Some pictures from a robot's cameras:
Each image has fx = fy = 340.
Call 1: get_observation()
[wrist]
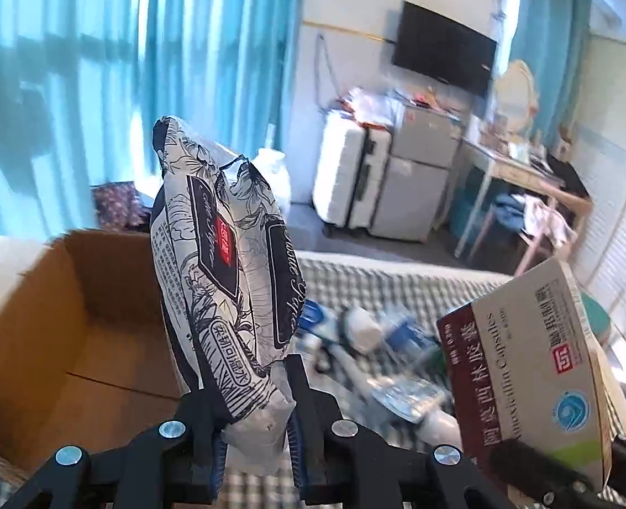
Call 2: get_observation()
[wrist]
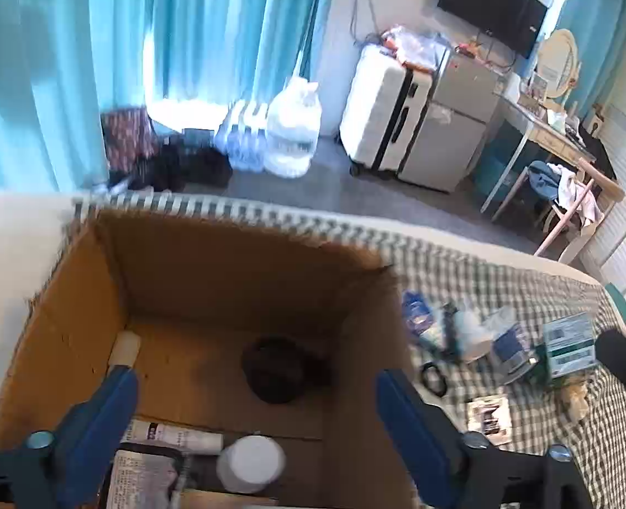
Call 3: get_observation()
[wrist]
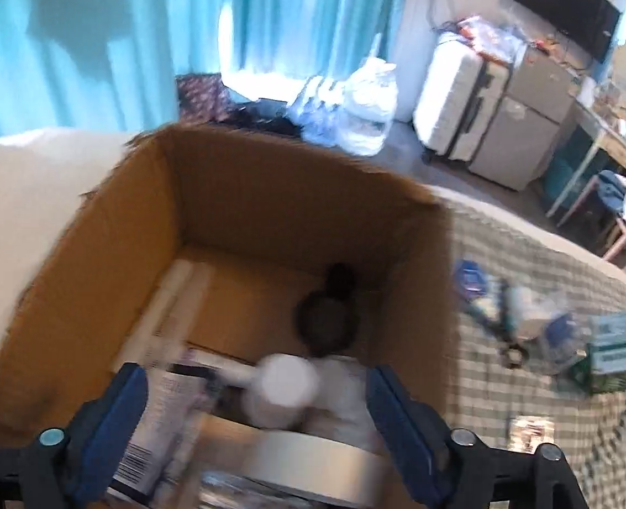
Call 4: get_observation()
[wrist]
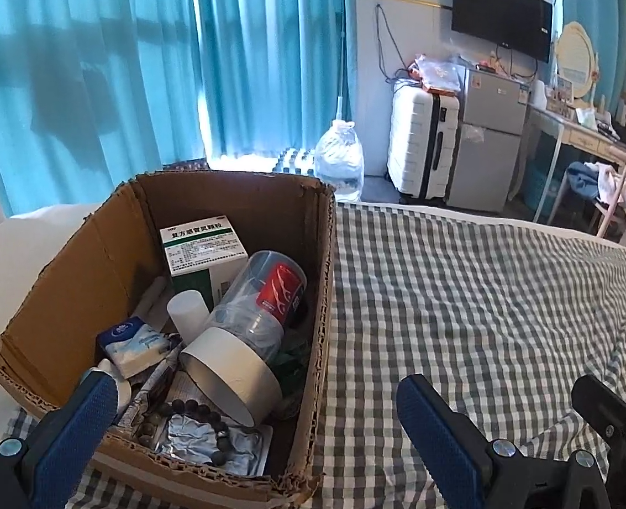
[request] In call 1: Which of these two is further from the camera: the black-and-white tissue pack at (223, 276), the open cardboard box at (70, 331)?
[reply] open cardboard box
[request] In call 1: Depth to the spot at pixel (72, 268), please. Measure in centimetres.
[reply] 34.1
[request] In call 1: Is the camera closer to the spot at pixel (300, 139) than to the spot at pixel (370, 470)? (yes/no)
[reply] No
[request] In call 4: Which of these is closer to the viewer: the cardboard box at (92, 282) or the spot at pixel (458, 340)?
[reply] cardboard box at (92, 282)
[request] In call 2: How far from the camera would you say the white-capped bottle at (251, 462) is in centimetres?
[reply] 17.1
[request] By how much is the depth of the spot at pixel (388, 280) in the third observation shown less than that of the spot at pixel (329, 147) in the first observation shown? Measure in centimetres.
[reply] 157.8
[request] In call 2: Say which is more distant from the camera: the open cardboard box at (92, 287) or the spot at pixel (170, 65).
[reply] spot at pixel (170, 65)
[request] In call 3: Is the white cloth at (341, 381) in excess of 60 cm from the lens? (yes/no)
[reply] No
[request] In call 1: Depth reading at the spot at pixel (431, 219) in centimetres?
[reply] 202.6
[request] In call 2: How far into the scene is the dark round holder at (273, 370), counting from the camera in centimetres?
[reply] 27.7
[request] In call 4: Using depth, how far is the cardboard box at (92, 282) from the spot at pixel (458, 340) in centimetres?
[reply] 40.4
